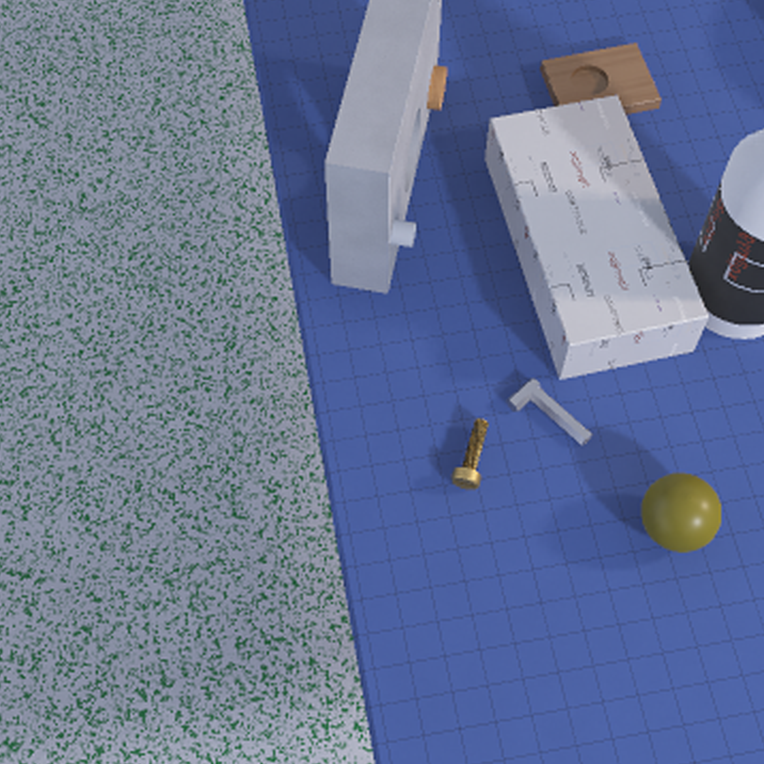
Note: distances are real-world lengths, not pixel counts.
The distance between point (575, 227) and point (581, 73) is 145 mm.
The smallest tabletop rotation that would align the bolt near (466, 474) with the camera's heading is 16°.
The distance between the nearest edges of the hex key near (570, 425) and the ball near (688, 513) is 44 mm.
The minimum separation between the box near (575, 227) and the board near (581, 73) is 13 mm.
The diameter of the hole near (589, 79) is 24 mm.
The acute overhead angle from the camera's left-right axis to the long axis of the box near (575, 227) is 77°.
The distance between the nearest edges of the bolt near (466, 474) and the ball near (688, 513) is 82 mm.
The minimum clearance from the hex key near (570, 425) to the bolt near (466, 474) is 18 mm.
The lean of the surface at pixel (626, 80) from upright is 90°.
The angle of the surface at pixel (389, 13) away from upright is 90°.
